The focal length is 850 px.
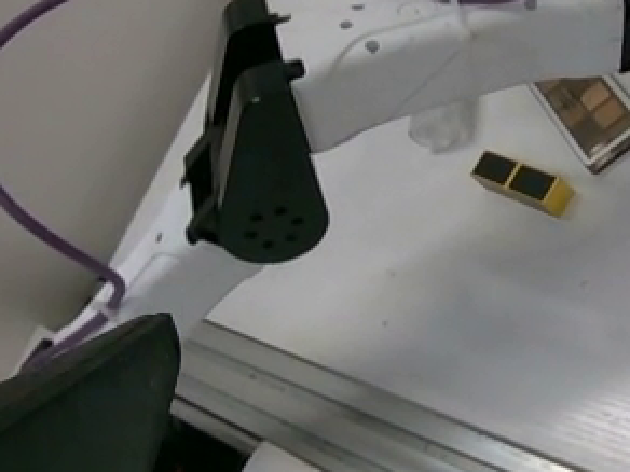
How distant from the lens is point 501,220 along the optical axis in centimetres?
59.5

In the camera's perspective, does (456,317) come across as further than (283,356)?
No

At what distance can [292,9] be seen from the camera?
0.915 m

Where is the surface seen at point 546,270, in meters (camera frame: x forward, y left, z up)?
(0.550, -0.154, -0.023)

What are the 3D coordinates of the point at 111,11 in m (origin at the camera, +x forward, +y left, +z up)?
(0.954, 0.217, 0.243)

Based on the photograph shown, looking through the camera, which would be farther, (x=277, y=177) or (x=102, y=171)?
(x=102, y=171)

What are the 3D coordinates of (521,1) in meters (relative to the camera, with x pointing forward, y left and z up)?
(0.423, -0.106, 0.121)

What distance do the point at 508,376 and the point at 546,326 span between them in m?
0.041

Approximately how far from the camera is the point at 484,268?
588 millimetres

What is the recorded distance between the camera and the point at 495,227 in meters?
0.595

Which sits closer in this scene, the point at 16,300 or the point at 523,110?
the point at 523,110

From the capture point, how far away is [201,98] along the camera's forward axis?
3.180 ft

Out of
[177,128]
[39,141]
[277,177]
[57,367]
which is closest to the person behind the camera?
[57,367]

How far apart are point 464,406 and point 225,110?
24.4 cm

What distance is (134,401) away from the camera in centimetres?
13.7

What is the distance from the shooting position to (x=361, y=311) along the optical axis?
65.1 cm

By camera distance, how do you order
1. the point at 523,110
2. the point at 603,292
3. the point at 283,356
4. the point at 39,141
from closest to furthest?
the point at 603,292, the point at 523,110, the point at 283,356, the point at 39,141

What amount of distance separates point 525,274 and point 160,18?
598 mm

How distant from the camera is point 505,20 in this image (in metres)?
0.419

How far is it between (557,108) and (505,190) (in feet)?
0.242

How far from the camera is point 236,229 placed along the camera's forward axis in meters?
0.473

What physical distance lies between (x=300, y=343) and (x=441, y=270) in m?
0.138

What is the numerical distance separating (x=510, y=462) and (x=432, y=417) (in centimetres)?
7.1
